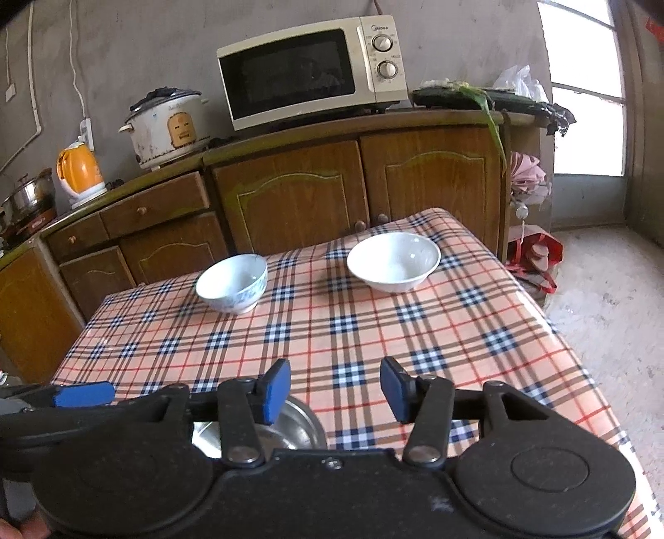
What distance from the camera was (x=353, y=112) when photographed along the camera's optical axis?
2.409 feet

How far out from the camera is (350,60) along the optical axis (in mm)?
611

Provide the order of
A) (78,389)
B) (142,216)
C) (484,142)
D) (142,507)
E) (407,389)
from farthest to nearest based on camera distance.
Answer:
(142,216) > (484,142) > (78,389) > (407,389) > (142,507)

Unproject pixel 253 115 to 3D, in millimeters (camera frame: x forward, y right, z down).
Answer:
(697, -211, -460)

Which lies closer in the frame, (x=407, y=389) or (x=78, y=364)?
(x=407, y=389)

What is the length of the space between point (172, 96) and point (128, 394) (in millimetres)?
859

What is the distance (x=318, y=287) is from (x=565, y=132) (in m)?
0.757

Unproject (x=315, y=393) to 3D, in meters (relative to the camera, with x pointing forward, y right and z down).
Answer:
(0.363, -0.023, 0.125)

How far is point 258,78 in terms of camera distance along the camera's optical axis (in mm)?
640

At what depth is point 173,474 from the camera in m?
0.047

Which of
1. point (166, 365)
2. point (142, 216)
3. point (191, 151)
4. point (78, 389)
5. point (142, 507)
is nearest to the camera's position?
point (142, 507)

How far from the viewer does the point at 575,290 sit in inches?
40.15

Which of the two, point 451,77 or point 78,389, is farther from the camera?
point 451,77

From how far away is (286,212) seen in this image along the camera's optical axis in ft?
2.530

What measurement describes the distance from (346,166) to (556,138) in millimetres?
1375

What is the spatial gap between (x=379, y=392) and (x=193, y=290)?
1.532ft

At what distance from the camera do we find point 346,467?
0.055 meters

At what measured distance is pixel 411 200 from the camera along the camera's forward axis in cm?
75.1

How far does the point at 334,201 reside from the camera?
75.5 centimetres

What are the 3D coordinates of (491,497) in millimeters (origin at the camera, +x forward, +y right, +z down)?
(42, 29, 38)

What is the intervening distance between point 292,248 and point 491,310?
55.6 centimetres

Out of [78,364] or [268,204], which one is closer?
[78,364]

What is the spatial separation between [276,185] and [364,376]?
21.53 inches
